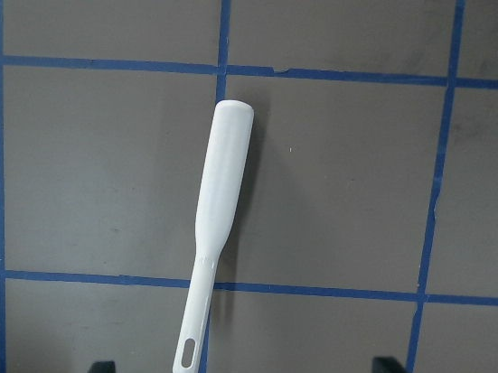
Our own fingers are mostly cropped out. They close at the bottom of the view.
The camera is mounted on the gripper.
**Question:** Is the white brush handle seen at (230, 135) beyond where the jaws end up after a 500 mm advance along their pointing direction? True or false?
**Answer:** False.

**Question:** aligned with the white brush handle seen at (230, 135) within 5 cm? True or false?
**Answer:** False.

